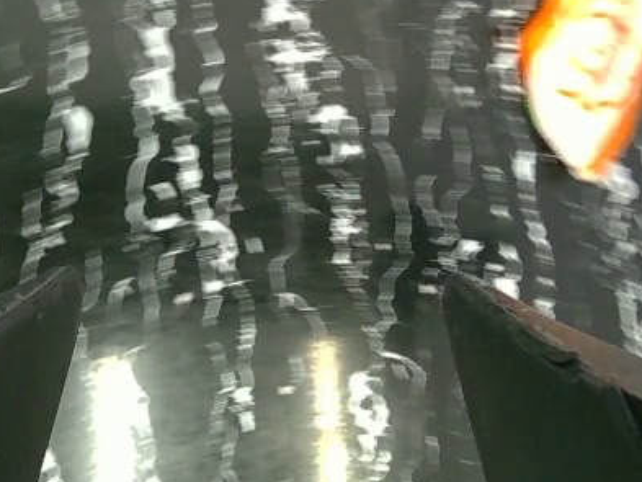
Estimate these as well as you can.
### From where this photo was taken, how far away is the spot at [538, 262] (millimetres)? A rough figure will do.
approximately 544mm

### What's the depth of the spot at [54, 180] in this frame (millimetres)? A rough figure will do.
approximately 359mm

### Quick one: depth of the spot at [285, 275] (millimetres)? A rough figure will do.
approximately 426mm

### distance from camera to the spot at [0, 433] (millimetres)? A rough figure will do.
approximately 103mm

